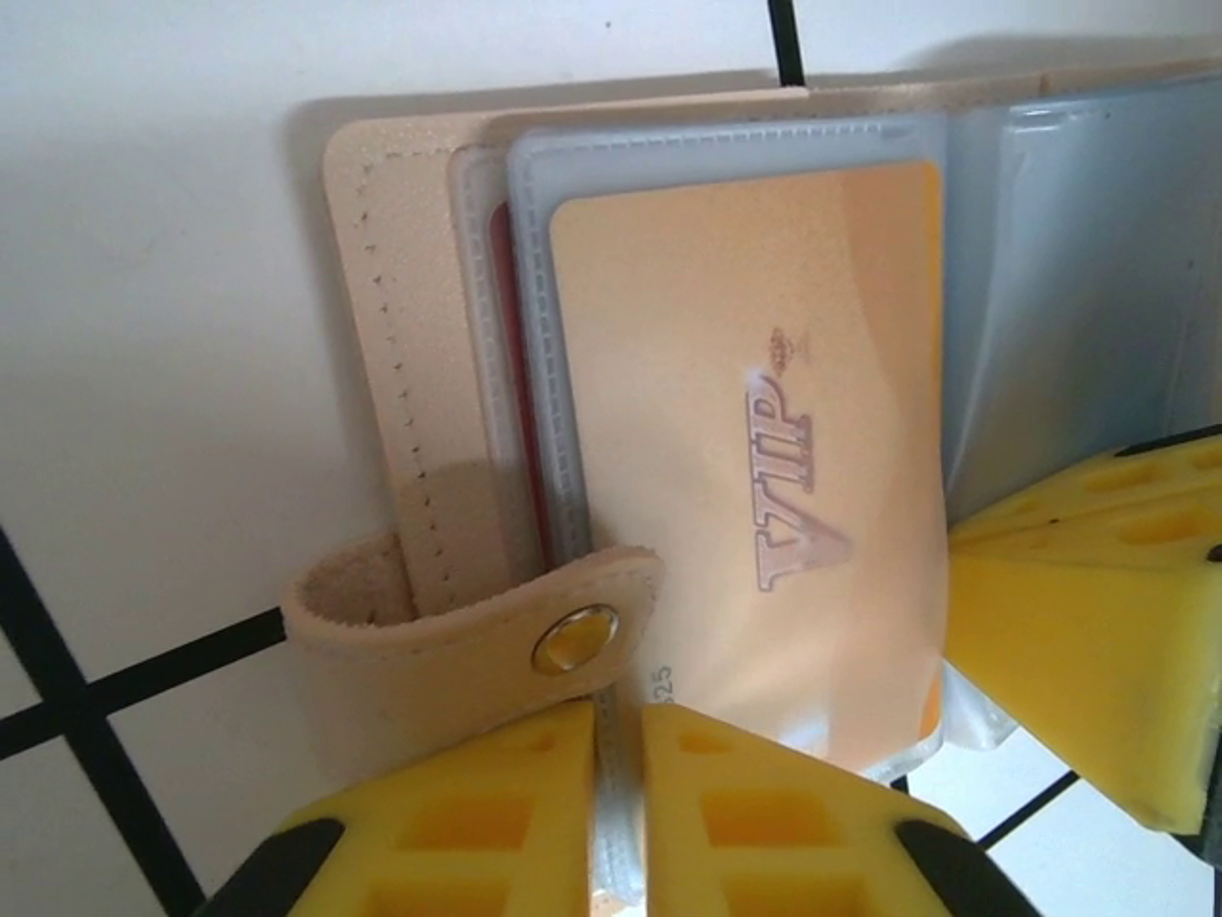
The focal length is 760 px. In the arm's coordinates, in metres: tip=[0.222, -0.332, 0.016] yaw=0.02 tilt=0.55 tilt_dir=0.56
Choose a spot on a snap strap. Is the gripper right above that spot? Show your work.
Snap strap: pixel (480, 633)
Going straight down, the gripper lands at: (618, 738)
Error right in the image ≈ -0.020 m
Error up in the image ≈ 0.022 m
Image right, in the arm's axes = (cos(yaw), sin(yaw)) = (cos(0.02), sin(0.02)) = (1.000, 0.020)
Image up, in the arm's axes = (-sin(yaw), cos(yaw)) = (-0.020, 1.000)
Move = error right × image right + error up × image up = -0.020 × (1.000, 0.020) + 0.022 × (-0.020, 1.000) = (-0.020, 0.022) m
New position = tip + move = (0.222, -0.332) + (-0.020, 0.022) = (0.202, -0.310) m
Distance to move = √((-0.020)² + 0.022²) = 0.030 m
Lined up (within 0.02 m)? 0.030 ≥ 0.02, so no
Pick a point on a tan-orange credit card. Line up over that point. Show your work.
Tan-orange credit card: pixel (764, 440)
Going straight down, the gripper lands at: (618, 738)
Error right in the image ≈ 0.018 m
Error up in the image ≈ 0.037 m
Image right, in the arm's axes = (cos(yaw), sin(yaw)) = (cos(0.02), sin(0.02)) = (1.000, 0.020)
Image up, in the arm's axes = (-sin(yaw), cos(yaw)) = (-0.020, 1.000)
Move = error right × image right + error up × image up = 0.018 × (1.000, 0.020) + 0.037 × (-0.020, 1.000) = (0.017, 0.037) m
New position = tip + move = (0.222, -0.332) + (0.017, 0.037) = (0.239, -0.295) m
Distance to move = √(0.017² + 0.037²) = 0.041 m
Lined up before moving (within 0.02 m)? 0.041 ≥ 0.02, so no
